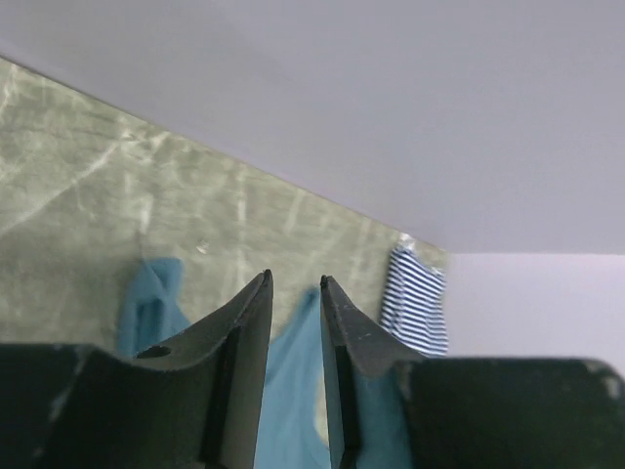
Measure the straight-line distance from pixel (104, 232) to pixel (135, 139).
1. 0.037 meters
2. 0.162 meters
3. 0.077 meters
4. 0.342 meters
3
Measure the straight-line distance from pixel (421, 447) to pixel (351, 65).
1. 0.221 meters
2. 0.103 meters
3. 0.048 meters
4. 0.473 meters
1
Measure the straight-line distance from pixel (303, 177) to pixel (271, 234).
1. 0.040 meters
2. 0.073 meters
2
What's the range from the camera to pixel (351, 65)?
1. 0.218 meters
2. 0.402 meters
1
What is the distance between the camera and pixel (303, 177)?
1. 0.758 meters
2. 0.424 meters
2
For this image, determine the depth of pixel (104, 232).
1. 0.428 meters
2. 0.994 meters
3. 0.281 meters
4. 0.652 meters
3
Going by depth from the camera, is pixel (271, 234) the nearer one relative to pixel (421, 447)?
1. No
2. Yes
1
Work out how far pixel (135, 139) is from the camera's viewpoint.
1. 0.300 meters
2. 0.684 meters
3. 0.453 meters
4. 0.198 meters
1
